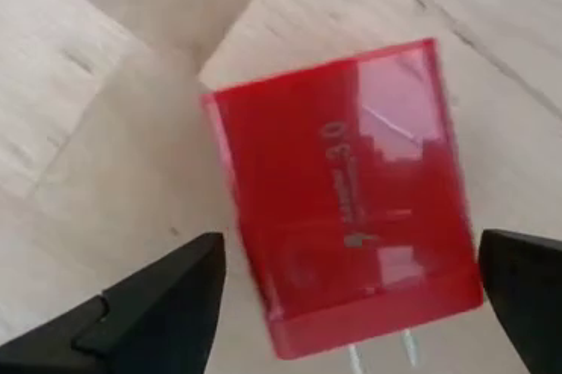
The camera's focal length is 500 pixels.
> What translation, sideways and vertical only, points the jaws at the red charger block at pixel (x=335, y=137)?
Left by 0.006 m; up by 0.028 m
